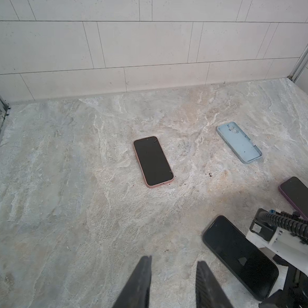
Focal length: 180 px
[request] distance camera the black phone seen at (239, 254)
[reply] 332 millimeters.
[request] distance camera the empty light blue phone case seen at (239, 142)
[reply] 522 millimeters.
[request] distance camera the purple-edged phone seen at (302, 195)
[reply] 406 millimeters.
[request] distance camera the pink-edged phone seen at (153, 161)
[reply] 463 millimeters.
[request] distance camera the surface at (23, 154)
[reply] 489 millimeters.
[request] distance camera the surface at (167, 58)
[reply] 643 millimeters.
